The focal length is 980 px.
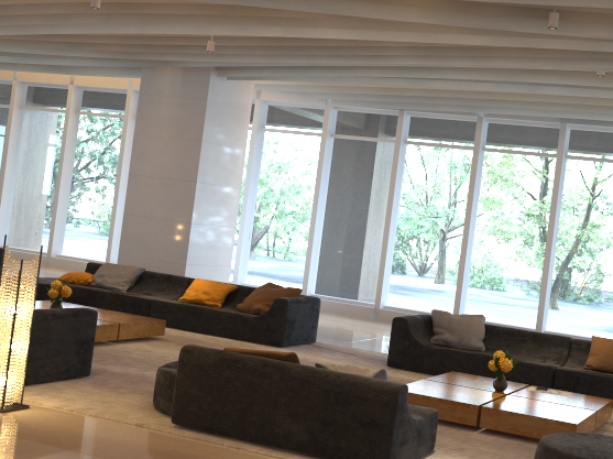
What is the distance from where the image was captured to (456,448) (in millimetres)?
7147

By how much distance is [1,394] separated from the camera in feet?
23.0

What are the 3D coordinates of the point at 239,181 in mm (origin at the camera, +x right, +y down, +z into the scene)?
(-1064, -782, 15977)

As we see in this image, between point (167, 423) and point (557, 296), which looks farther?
point (557, 296)

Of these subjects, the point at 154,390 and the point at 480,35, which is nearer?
the point at 154,390

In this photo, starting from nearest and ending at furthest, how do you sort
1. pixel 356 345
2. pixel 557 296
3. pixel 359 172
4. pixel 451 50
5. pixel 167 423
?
pixel 167 423 → pixel 451 50 → pixel 356 345 → pixel 557 296 → pixel 359 172

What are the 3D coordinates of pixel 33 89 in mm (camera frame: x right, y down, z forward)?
(-5325, -2760, 20027)

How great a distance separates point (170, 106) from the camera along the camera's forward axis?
15231mm

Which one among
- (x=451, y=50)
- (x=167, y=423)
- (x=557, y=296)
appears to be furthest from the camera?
(x=557, y=296)

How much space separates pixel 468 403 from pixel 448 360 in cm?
266

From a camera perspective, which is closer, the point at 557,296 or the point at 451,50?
the point at 451,50

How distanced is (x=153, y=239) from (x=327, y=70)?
3.96 m

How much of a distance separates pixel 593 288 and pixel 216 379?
30.7 feet

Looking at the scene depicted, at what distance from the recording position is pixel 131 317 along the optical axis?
1111 centimetres

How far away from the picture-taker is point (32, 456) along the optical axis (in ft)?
19.5

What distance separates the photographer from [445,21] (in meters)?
8.95

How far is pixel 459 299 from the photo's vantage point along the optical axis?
15471mm

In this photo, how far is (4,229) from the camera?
20143 mm

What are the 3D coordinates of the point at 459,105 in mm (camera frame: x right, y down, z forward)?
(2400, -1959, 15179)

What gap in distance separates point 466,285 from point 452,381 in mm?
6805

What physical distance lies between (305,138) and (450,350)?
7418 mm

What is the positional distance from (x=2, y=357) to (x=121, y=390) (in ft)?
4.21

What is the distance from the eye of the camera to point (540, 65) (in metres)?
10.3
